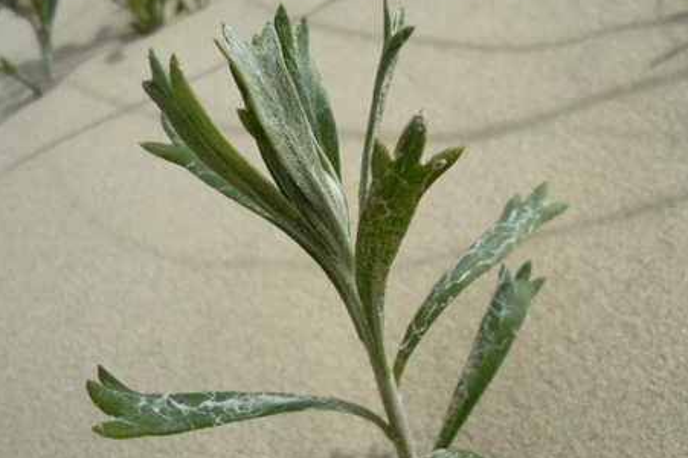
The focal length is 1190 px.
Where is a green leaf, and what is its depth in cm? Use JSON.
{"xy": [197, 409], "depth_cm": 17.6}
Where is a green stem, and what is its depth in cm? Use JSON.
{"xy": [395, 431], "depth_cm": 18.9}
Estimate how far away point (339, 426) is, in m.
0.224
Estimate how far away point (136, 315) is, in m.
0.251
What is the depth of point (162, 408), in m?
0.174
